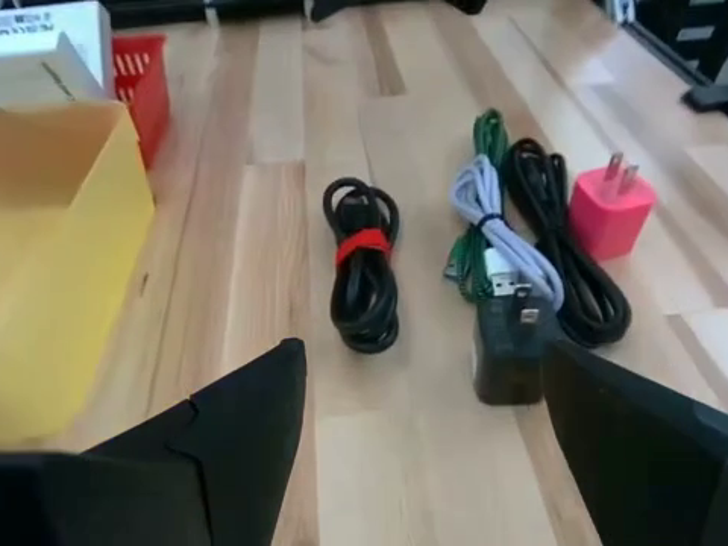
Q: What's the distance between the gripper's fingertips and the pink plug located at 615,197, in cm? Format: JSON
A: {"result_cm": 19}
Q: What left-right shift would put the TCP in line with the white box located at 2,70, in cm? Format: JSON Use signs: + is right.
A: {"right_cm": -22}
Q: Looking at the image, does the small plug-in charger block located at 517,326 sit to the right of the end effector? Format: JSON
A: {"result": true}
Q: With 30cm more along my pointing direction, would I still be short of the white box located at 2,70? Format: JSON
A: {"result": false}
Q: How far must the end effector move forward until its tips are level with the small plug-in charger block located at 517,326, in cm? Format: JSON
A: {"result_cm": 8}
